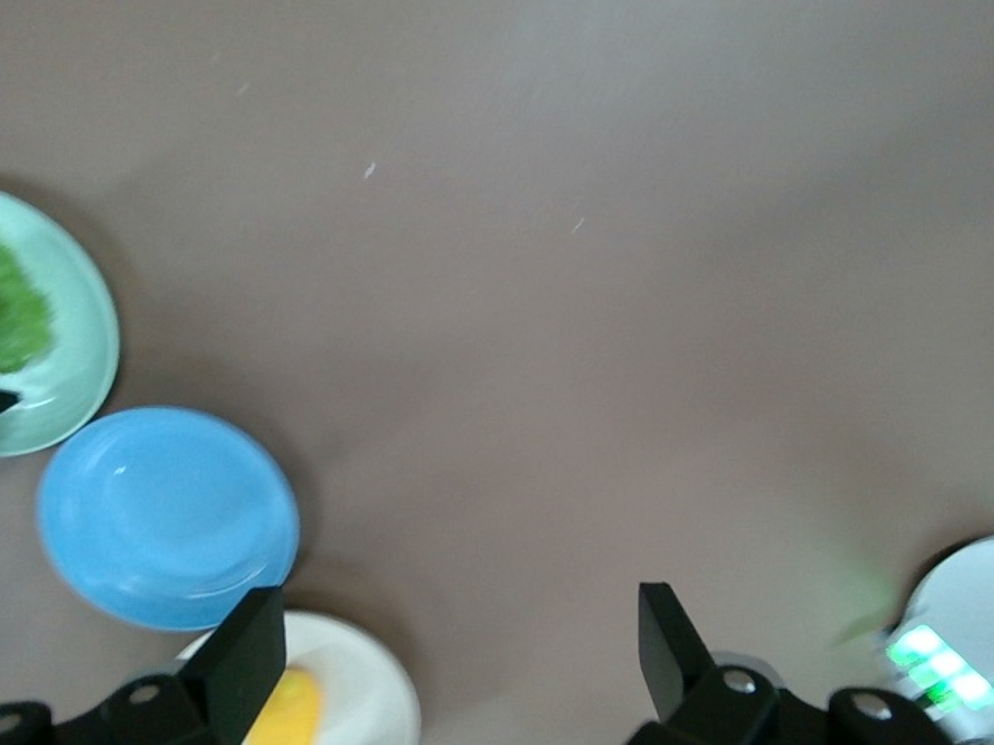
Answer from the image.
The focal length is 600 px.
With the gripper as reference, the plate at 166,511 sits to the left.
The approach-axis offset between the TCP and the plate at 166,511 is thirty-two centimetres.
